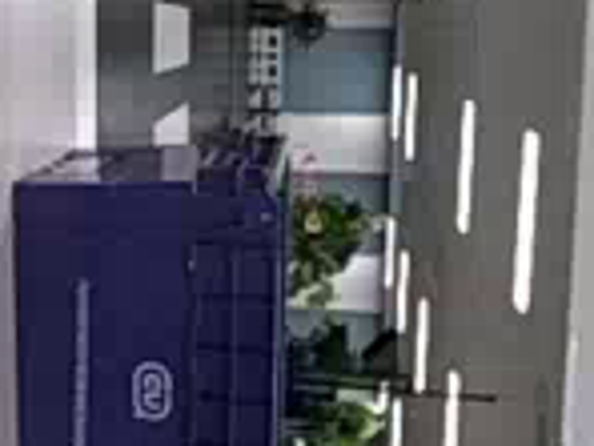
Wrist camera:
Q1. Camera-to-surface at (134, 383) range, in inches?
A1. 42 inches

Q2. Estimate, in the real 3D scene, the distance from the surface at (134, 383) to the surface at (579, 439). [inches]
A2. 30 inches

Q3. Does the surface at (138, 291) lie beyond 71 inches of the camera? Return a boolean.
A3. false

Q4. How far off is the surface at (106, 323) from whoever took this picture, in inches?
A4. 42 inches

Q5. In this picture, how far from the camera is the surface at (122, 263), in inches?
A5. 41 inches

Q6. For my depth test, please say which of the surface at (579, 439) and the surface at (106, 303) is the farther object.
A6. the surface at (106, 303)

